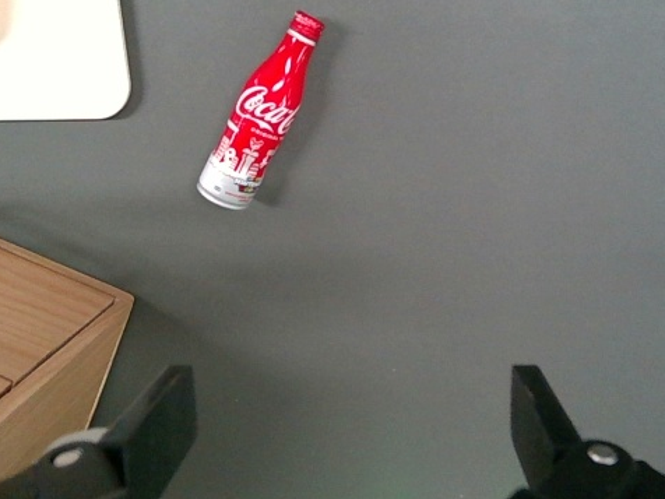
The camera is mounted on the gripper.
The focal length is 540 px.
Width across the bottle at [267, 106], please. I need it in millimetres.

About 50 mm

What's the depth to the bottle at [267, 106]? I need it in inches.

About 18.3 in

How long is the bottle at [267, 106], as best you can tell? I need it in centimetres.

About 18.5 cm

